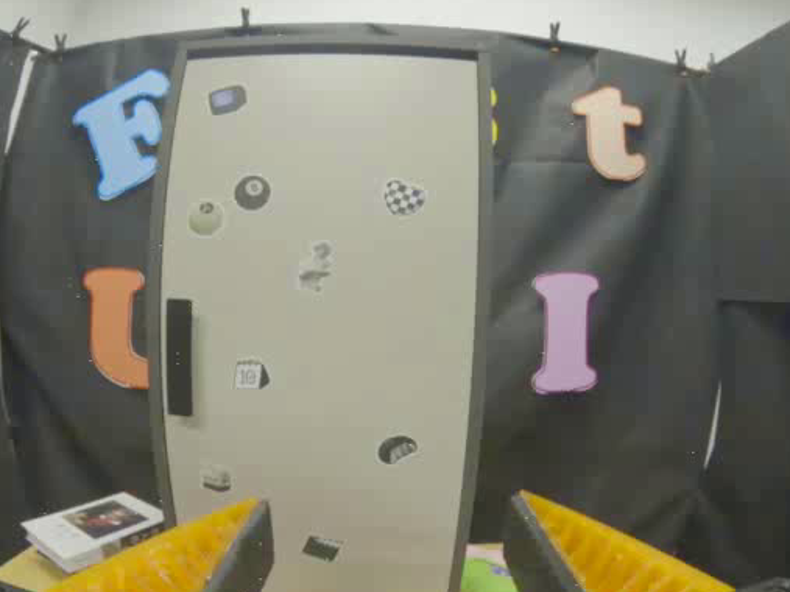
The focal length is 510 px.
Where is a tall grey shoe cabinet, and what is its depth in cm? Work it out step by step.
Pixel: (323, 317)
Endpoints: (136, 313), (484, 337)
Apparent size = sqrt((484 - 136)^2 + (337 - 313)^2) = 349 px
Actual size: about 41.9 cm
Distance = focal length * actual size / apparent size = 510 * 41.9 / 349 = 61.2 cm
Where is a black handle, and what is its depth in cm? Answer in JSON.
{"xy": [178, 359], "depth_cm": 57.5}
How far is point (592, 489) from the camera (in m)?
1.22
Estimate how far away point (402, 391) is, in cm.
59.2
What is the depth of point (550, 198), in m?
1.18
